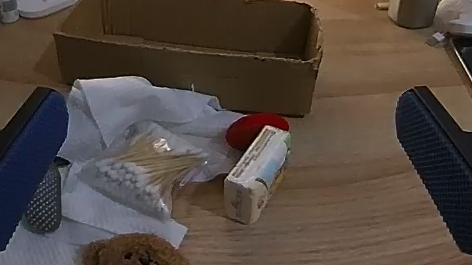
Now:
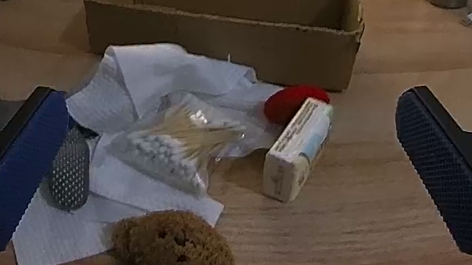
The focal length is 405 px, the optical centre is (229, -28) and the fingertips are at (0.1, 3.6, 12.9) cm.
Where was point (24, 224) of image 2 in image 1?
[14, 238]
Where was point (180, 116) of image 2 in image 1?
[144, 144]
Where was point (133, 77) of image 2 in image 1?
[100, 108]
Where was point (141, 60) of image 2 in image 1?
[107, 92]
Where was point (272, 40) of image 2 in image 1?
[234, 70]
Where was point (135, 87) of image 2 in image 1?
[102, 118]
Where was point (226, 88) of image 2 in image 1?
[191, 115]
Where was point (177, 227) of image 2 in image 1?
[141, 248]
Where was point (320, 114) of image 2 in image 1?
[277, 141]
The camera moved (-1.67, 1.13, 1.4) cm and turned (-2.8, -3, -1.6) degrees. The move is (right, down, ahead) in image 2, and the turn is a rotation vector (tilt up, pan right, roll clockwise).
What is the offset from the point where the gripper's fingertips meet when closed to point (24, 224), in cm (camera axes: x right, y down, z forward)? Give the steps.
Same point in image 1: (14, 238)
Lens distortion: too large to triangulate
Depth ≈ 20.2 cm
Right of the camera ≈ -13.5 cm
Down from the camera ≈ 16.6 cm
From the fingertips = (right, down, depth) - fingertips = (-13.5, 16.6, 20.2) - (0.1, 3.6, 12.9) = (-13.6, 13.0, 7.3) cm
Between the fingers? no
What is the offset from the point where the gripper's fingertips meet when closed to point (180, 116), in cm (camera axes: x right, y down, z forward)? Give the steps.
Same point in image 1: (144, 144)
Lens distortion: too large to triangulate
Depth ≈ 28.2 cm
Right of the camera ≈ -3.6 cm
Down from the camera ≈ 10.6 cm
From the fingertips = (right, down, depth) - fingertips = (-3.6, 10.6, 28.2) - (0.1, 3.6, 12.9) = (-3.7, 7.0, 15.3) cm
Between the fingers? no
